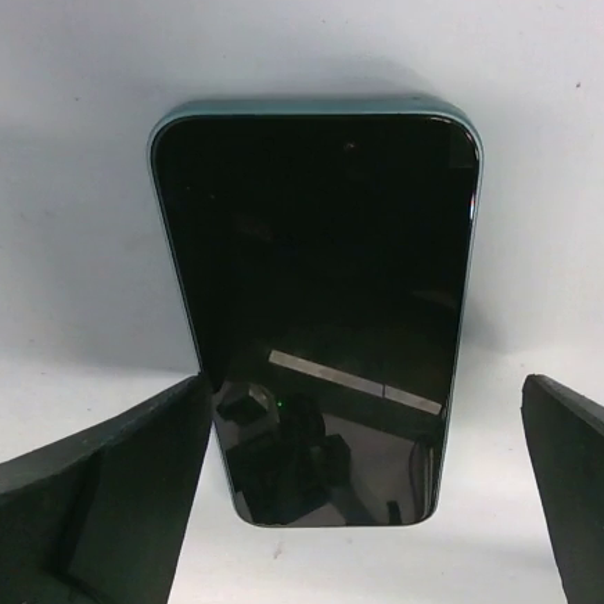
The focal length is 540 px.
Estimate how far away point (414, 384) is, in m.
0.156
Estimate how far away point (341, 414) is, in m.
0.162
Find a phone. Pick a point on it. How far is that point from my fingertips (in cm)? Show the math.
Where the fingertips would meet: pixel (366, 388), depth ~ 14.9 cm
Phone: pixel (319, 219), depth ~ 12.2 cm
Ahead = object depth - fingertip depth = 12.2 - 14.9 = -2.7 cm
Right of the fingertips ~ -1.0 cm
Down from the fingertips ~ -4.1 cm
Total distance = sqrt(ahead**2 + right**2 + down**2) = sqrt((-2.7)**2 + (-1.0)**2 + (-4.1)**2) = 5.0 cm
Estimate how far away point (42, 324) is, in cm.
14.4
